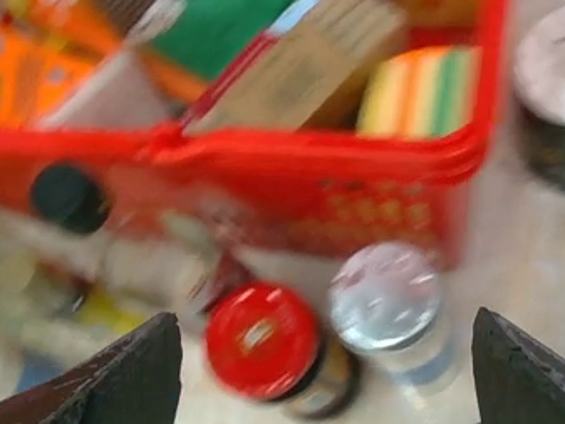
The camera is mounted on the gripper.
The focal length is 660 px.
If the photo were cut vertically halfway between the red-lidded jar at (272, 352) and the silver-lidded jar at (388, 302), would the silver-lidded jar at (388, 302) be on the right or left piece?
right
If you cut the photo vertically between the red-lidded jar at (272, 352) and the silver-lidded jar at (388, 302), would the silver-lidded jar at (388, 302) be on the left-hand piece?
no
